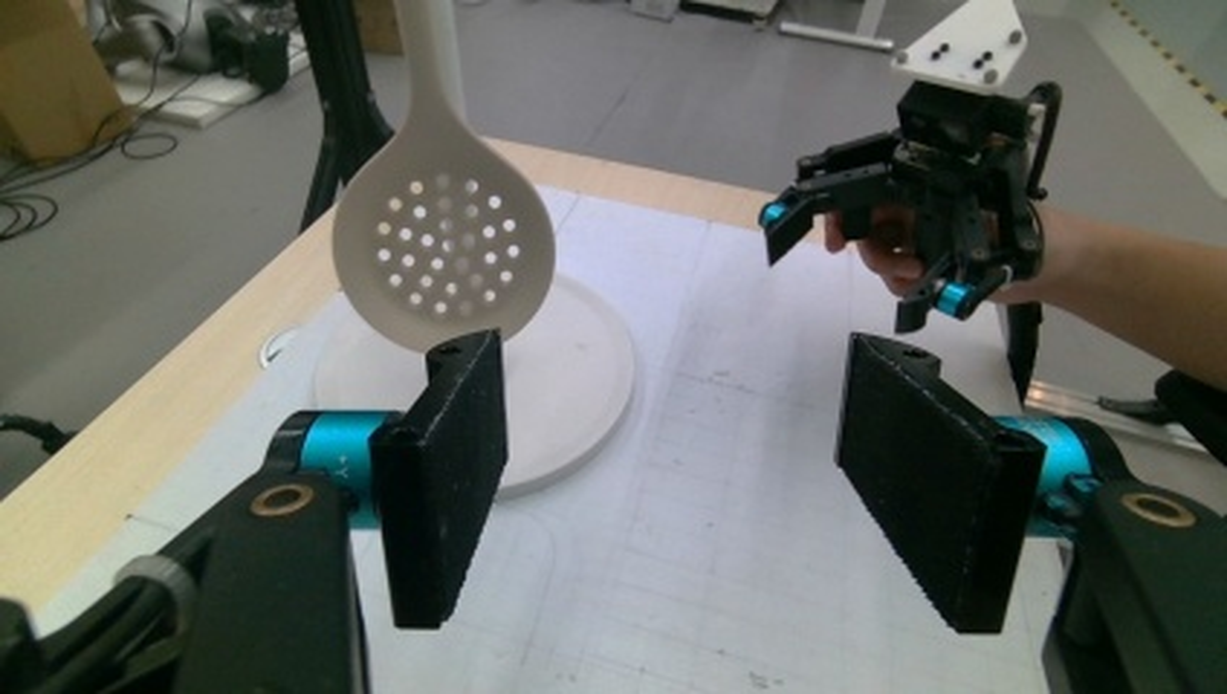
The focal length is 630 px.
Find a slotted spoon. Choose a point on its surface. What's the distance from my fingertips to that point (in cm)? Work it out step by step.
Where the fingertips would meet: at (667, 388), depth ≈ 11.4 cm
Slotted spoon: at (441, 253), depth ≈ 32.2 cm
Ahead = object depth - fingertip depth = 32.2 - 11.4 = 20.8 cm
Right of the fingertips ≈ -9.8 cm
Down from the fingertips ≈ -5.6 cm
Straight-line distance = √(ahead² + right² + down²) = √(20.8² + (-9.8)² + (-5.6)²) = 23.7 cm
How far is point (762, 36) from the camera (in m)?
2.68
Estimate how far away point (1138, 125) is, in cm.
226.7
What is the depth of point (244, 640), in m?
0.05
